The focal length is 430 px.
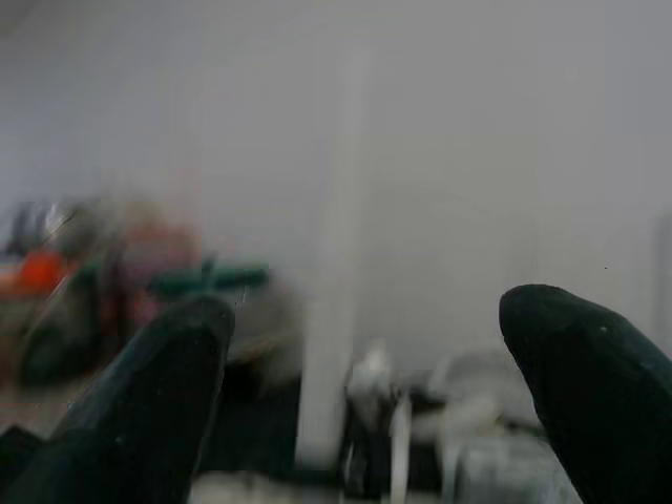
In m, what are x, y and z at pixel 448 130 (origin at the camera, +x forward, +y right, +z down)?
(0.838, 0.208, -0.237)

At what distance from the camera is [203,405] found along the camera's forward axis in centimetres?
7.4

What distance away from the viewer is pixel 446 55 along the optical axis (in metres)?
0.838

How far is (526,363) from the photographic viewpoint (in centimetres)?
9.0

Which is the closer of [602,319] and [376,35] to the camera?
[602,319]

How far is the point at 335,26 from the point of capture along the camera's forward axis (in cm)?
90.7

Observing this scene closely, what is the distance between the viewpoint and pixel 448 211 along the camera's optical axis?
835 millimetres

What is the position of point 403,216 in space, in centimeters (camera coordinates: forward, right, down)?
(86.2, 12.4, -7.2)

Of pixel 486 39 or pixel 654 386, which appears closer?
pixel 654 386

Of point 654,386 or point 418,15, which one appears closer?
point 654,386

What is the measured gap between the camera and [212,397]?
3.04 inches

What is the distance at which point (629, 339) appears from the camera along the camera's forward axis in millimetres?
71

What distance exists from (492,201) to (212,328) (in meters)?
0.807

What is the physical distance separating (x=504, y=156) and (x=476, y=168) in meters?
0.056

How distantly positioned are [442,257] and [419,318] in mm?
127

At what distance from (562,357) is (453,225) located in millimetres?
779

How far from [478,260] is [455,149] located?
219 millimetres

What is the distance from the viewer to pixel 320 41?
92.0cm

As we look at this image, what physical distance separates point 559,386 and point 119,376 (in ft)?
0.250

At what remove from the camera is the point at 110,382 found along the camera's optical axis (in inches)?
2.66

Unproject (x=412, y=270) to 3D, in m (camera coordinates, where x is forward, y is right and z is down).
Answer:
(0.854, 0.139, 0.035)
